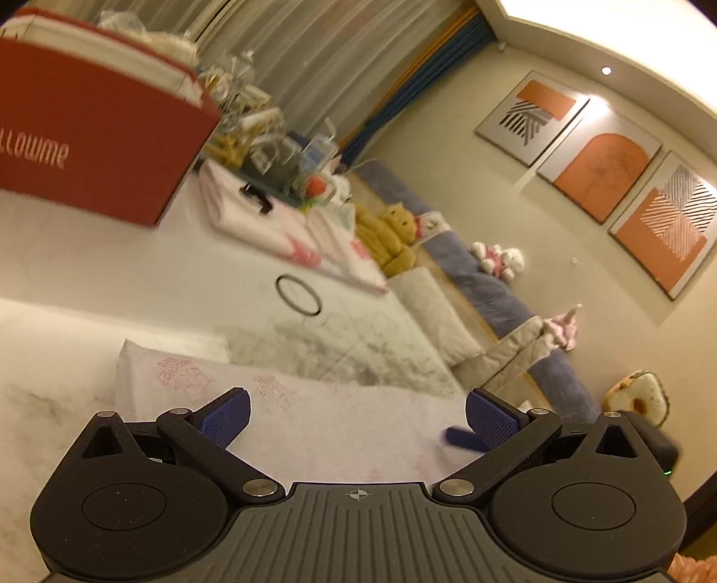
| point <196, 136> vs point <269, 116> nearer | point <196, 136> |
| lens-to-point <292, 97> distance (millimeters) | 1876 |
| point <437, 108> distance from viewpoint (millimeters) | 2095 |
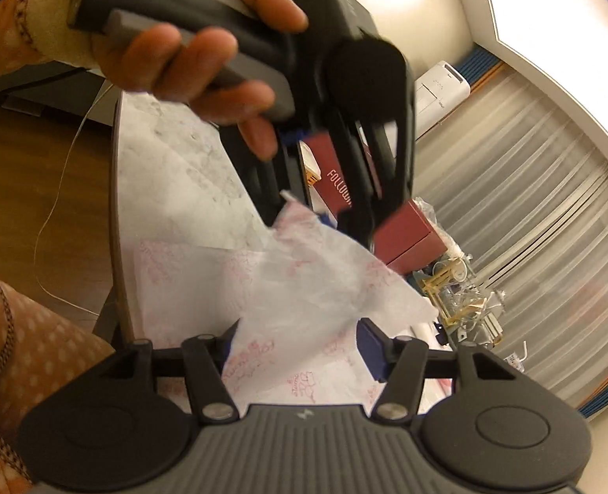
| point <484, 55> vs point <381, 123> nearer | point <381, 123> |
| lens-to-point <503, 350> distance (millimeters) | 1751 |
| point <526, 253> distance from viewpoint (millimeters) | 1741 |
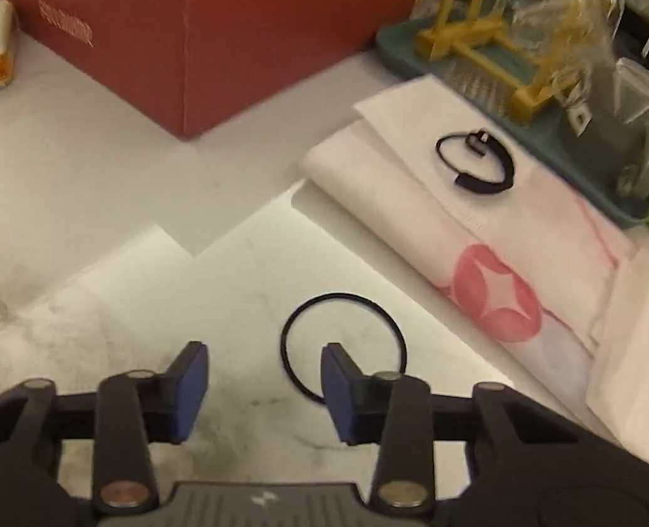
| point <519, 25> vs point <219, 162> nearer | point <219, 162> |
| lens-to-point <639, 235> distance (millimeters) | 274 |
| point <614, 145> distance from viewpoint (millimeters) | 286 |
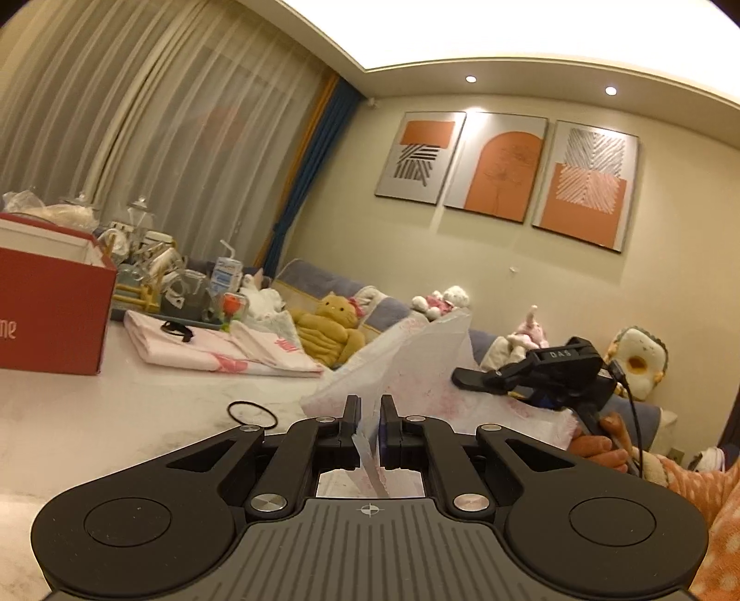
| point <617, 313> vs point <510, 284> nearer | point <617, 313> |
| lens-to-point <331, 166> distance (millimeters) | 2559 |
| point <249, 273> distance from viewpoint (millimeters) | 2124 |
